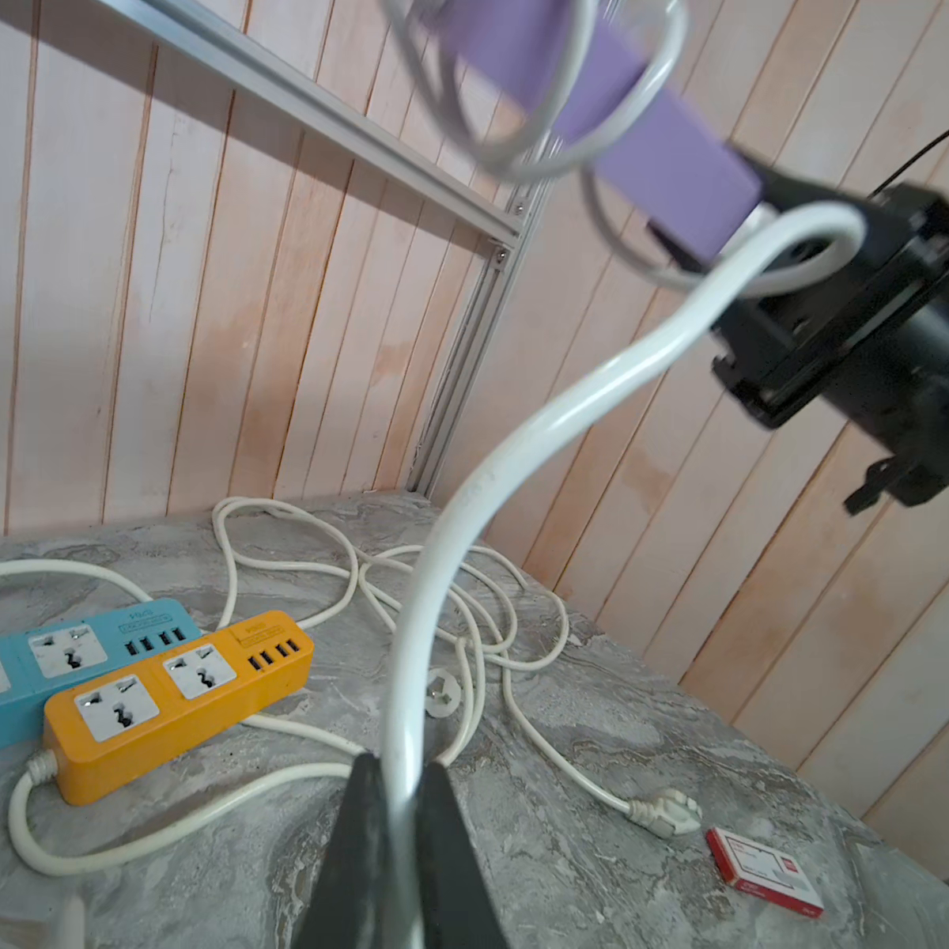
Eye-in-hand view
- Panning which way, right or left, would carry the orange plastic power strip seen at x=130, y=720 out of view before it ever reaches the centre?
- Right
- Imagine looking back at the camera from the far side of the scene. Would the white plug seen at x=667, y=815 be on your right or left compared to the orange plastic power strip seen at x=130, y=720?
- Left
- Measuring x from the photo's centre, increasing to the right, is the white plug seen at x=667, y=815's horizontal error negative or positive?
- Positive
